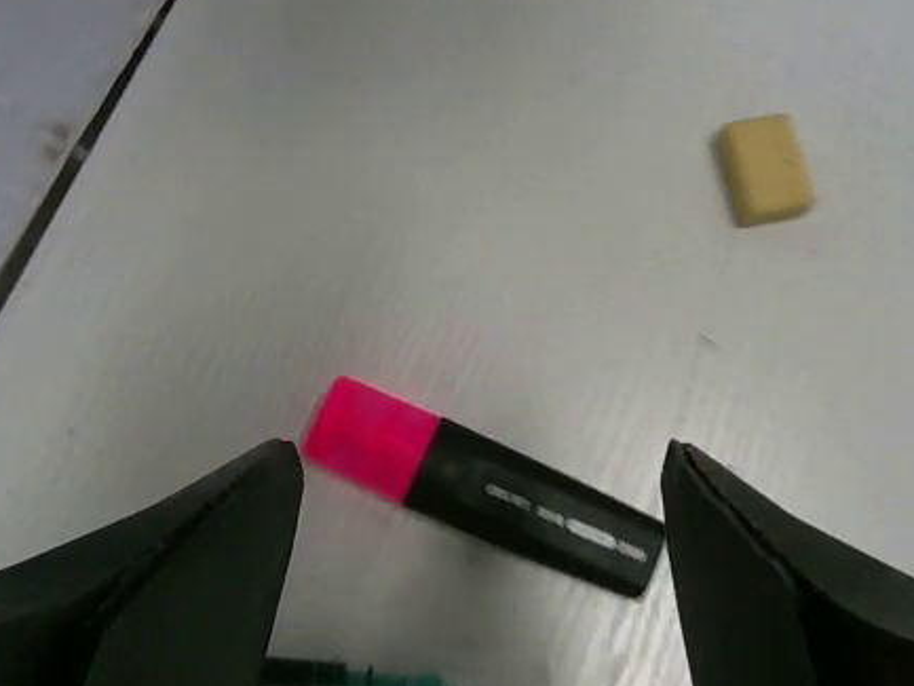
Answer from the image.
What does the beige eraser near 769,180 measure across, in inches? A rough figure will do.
1 in
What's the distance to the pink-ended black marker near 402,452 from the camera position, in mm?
228 mm
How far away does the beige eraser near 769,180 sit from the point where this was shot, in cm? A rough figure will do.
26 cm
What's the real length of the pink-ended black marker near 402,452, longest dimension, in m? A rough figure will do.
0.10 m
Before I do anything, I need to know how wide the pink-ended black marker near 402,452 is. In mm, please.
26 mm
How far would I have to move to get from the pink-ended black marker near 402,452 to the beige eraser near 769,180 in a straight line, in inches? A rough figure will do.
6 in
